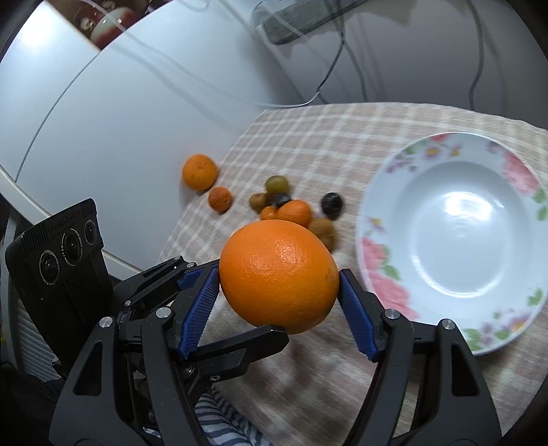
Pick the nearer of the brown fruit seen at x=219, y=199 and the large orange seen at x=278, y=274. The large orange
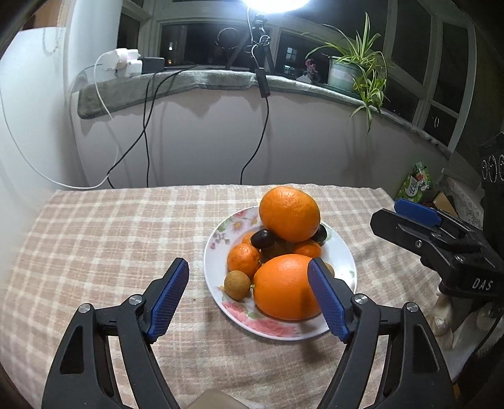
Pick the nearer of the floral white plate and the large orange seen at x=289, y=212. The large orange
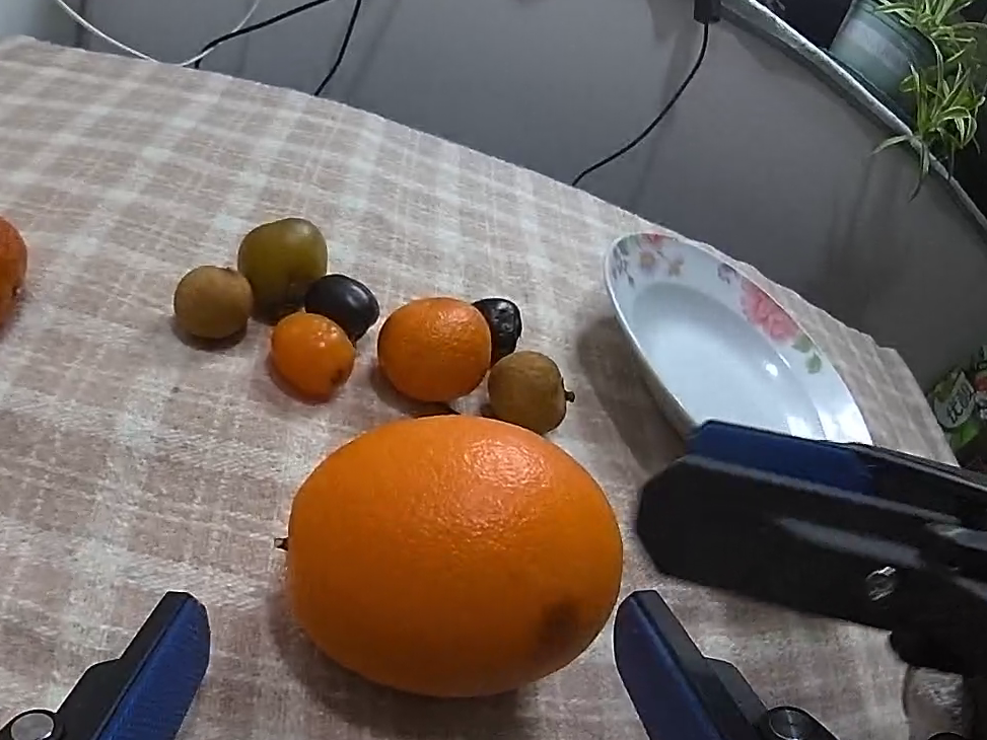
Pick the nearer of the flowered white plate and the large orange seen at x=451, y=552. The large orange
